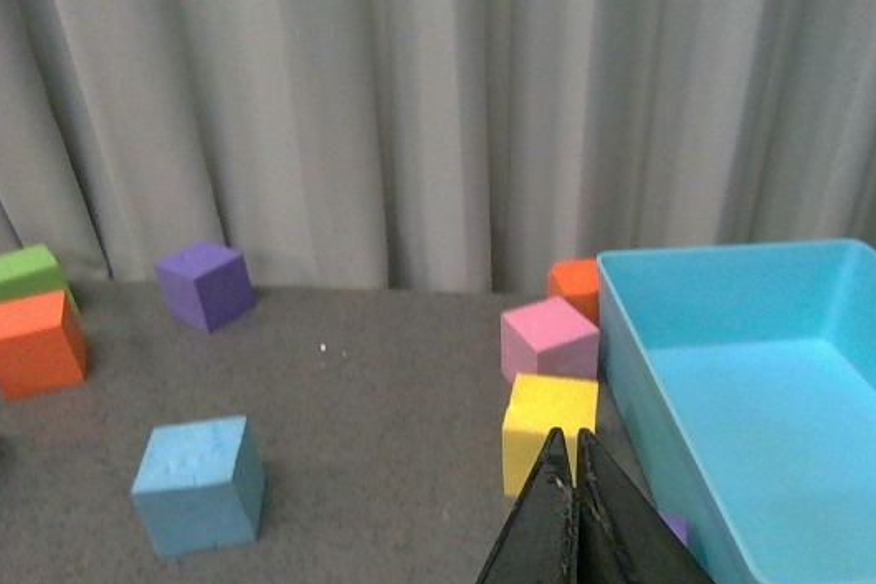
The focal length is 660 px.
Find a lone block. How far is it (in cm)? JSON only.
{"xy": [202, 483], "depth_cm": 38.6}
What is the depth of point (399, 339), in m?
0.620
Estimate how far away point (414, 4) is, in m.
0.566
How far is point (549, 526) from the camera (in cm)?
7.7
